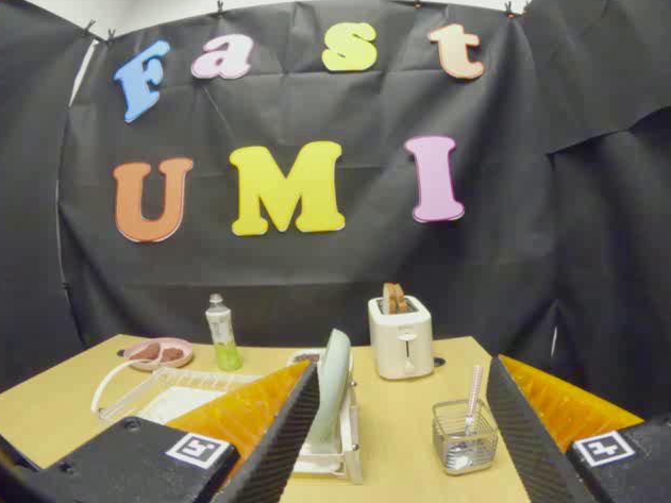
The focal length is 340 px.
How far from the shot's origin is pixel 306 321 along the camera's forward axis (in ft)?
3.331

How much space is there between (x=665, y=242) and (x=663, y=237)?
0.048ft

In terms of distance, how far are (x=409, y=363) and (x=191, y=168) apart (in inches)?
34.79

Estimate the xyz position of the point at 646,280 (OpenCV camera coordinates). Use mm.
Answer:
(669, 89, 520)

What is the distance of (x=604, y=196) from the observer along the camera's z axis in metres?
0.667

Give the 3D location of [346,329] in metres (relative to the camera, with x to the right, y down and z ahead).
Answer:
(0.026, 0.268, 1.015)

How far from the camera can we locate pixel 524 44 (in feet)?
3.042

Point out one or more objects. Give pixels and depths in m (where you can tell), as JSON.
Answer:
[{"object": "pink dish", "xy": [157, 353], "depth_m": 0.821}, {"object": "white dish rack", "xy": [183, 392], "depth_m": 0.606}, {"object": "wooden table", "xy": [397, 498]}, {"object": "green-filled bottle", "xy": [222, 332], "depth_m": 0.766}, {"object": "white toaster", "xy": [400, 334], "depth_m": 0.676}, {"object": "pale green plate", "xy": [334, 387]}]

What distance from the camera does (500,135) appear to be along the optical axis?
980mm

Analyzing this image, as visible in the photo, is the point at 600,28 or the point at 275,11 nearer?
the point at 600,28

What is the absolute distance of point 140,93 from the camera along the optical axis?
958 millimetres

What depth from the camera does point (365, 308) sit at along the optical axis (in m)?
1.013

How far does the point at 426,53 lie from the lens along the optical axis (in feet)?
3.183

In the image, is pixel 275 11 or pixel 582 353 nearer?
pixel 582 353

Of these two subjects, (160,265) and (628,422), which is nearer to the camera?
(628,422)

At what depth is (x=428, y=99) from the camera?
980mm

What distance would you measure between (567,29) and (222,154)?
1169 millimetres

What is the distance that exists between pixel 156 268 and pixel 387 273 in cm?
73.8
